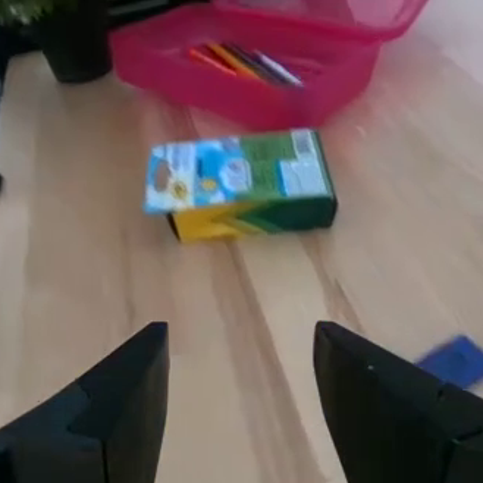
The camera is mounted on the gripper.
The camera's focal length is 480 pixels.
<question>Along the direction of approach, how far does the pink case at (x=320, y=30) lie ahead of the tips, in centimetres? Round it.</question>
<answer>Roughly 38 centimetres.</answer>
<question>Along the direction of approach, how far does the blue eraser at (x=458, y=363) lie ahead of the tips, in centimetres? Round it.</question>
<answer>Roughly 9 centimetres.</answer>
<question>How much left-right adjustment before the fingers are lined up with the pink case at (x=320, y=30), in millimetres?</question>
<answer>Best guess: 104 millimetres to the right.</answer>
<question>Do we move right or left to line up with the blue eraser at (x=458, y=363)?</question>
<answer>Confirmed: right.</answer>
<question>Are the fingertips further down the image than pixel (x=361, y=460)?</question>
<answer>No.</answer>
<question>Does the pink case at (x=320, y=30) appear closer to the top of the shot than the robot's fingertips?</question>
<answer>Yes.</answer>
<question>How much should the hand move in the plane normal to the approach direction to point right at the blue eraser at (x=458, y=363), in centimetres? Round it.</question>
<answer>You'd move 11 centimetres to the right and 7 centimetres down.</answer>
